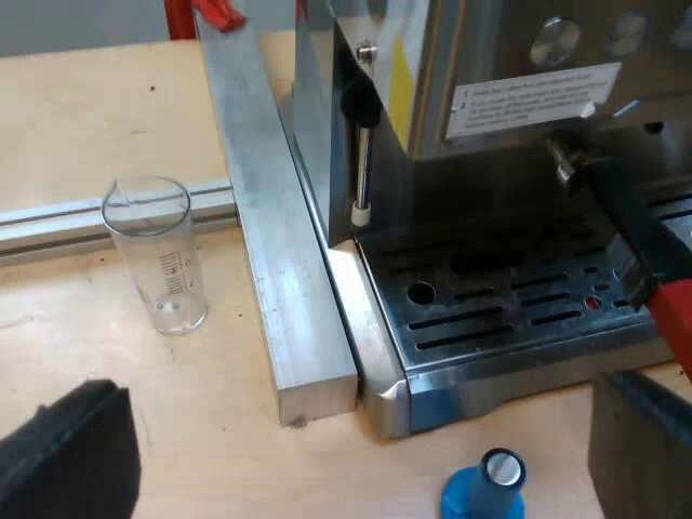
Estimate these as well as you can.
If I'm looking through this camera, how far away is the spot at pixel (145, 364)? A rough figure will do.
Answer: Approximately 46cm.
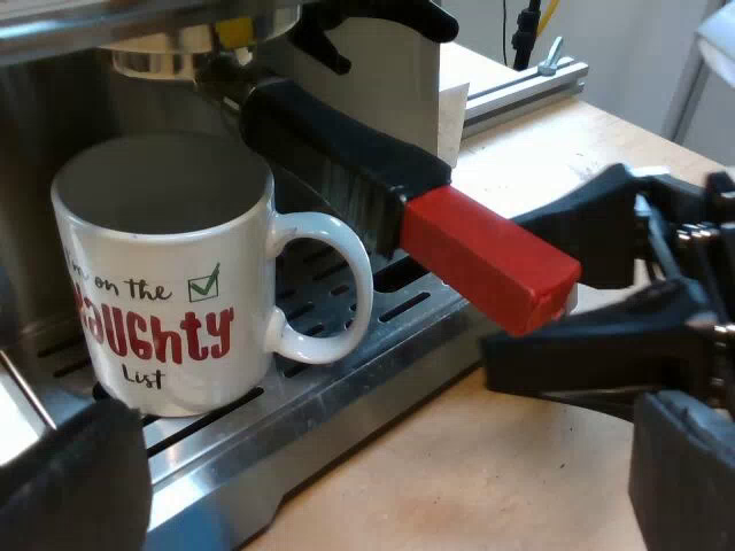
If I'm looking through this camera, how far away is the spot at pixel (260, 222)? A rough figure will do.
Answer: Approximately 26cm.
